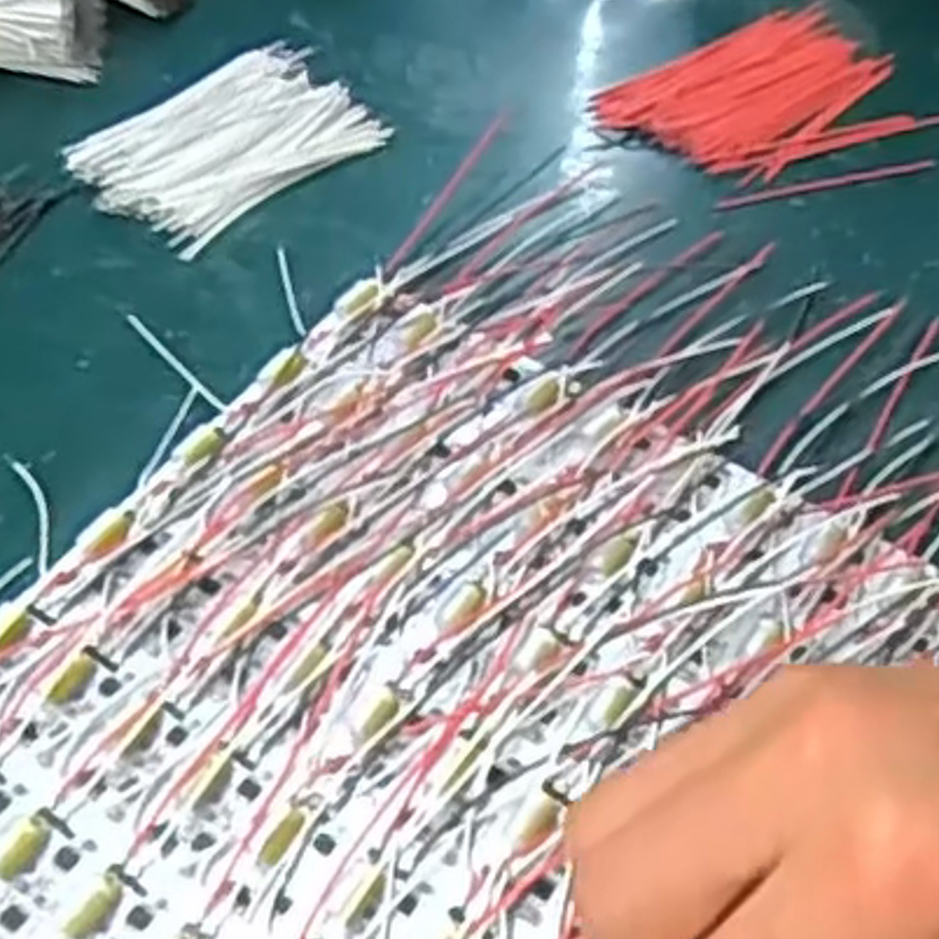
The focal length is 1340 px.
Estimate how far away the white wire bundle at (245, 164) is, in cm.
45.6
